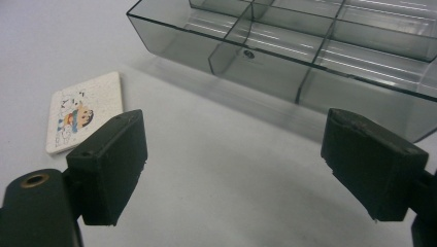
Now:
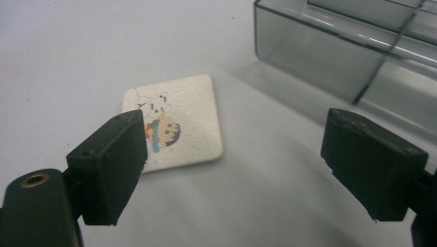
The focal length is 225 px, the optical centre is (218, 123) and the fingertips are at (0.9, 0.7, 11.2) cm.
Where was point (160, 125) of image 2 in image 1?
[78, 113]
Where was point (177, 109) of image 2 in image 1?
[92, 100]
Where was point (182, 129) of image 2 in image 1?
[95, 112]
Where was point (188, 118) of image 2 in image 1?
[99, 105]
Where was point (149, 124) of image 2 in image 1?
[70, 113]
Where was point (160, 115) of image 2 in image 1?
[78, 106]
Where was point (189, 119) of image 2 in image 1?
[100, 105]
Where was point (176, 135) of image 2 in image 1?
[90, 118]
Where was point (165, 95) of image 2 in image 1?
[83, 91]
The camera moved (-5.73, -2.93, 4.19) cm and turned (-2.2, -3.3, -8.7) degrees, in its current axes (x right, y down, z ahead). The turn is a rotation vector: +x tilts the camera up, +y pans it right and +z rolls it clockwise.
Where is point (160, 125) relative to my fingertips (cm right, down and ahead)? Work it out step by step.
Same point in image 1: (78, 113)
Lens distortion: small
With the camera's turn undone = (78, 113) rotated by (2.2, 3.3, 8.7) degrees = (98, 85)
Shift in x = 98 − 160 = -62 px
Pixels from centre = 98 − 218 = -120 px
Depth = (focal length × move right − pixels from centre × move ahead) / shift = (225 × (-5.73) − (-120) × 4.19) / (-62) = (-1289.25 − (-502.8)) / (-62) = -786.45 / (-62) = 12.7 cm
Right of the camera = (x − centre x) × depth / focal length = (160 − 218) × 12.7 / 225 = -3.3 cm
Down from the camera = (y − centre y) × depth / focal length = (125 − 123) × 12.7 / 225 = 0.1 cm
Offset = (right, down, depth) − fingertips = (-3.3, 0.1, 12.7) − (0.9, 0.7, 11.2) = (-4.2, -0.6, 1.5) cm
Is that point where the fingertips would close? no
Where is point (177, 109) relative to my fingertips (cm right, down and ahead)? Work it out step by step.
Same point in image 1: (92, 100)
Lens distortion: small
With the camera's turn undone = (92, 100) rotated by (2.2, 3.3, 8.7) degrees = (113, 75)
Shift in x = 113 − 177 = -64 px
Pixels from centre = 113 − 218 = -105 px
Depth = (focal length × move right − pixels from centre × move ahead) / shift = (225 × (-5.73) − (-105) × 4.19) / (-64) = (-1289.25 − (-439.95)) / (-64) = -849.3 / (-64) = 13.3 cm
Right of the camera = (x − centre x) × depth / focal length = (177 − 218) × 13.3 / 225 = -2.4 cm
Down from the camera = (y − centre y) × depth / focal length = (109 − 123) × 13.3 / 225 = -0.8 cm
Offset = (right, down, depth) − fingertips = (-2.4, -0.8, 13.3) − (0.9, 0.7, 11.2) = (-3.3, -1.5, 2.1) cm
Is that point where the fingertips would close? no
